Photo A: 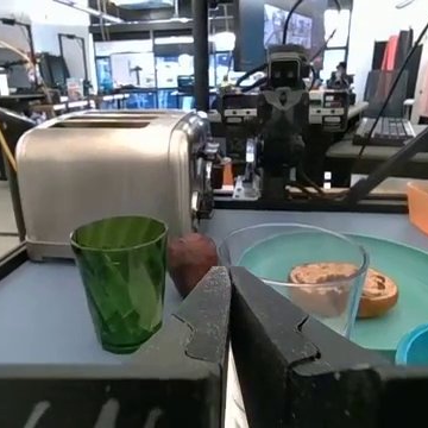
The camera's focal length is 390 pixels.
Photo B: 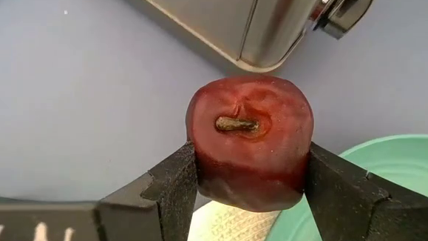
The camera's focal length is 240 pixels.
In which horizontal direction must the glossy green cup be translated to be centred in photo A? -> right
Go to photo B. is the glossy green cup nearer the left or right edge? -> right
